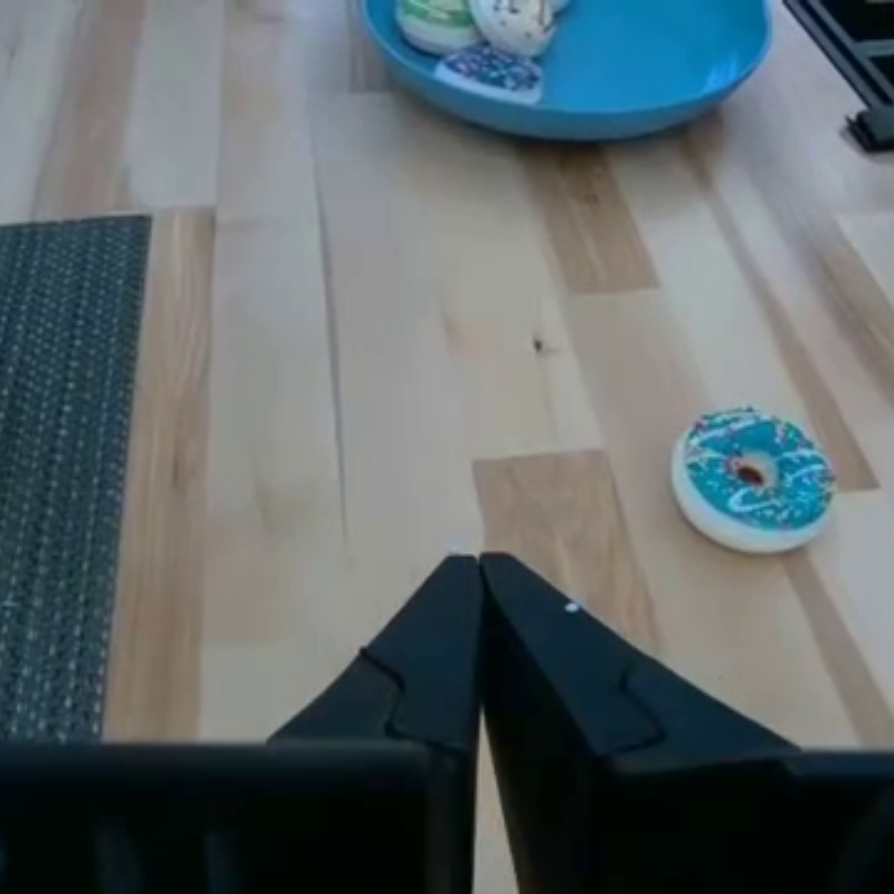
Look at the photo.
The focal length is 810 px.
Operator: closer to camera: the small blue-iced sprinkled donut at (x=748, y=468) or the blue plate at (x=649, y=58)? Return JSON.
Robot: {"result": "small blue-iced sprinkled donut"}
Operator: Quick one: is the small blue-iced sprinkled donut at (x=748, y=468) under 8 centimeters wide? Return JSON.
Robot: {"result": true}
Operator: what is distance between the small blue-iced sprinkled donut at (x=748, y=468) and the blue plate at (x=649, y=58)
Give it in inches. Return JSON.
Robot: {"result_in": 10.4}
